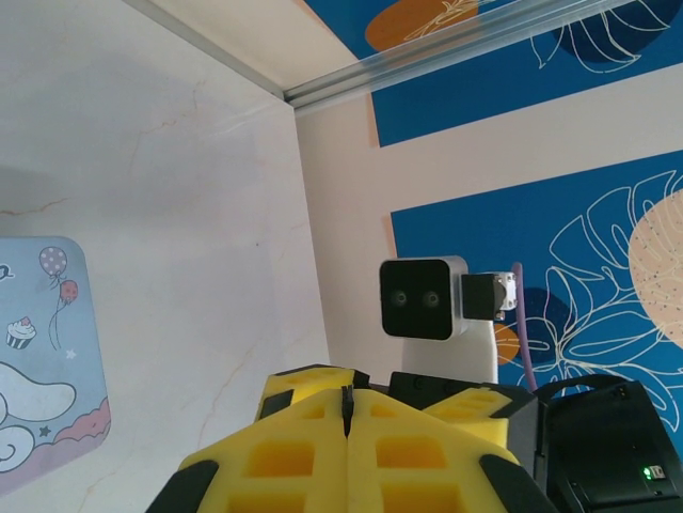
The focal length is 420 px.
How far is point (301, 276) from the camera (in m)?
0.65
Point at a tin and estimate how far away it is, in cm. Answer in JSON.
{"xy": [43, 352], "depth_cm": 23.0}
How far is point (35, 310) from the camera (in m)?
0.23
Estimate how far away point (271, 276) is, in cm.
57.6
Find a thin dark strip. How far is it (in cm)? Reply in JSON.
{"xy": [346, 405], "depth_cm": 8.1}
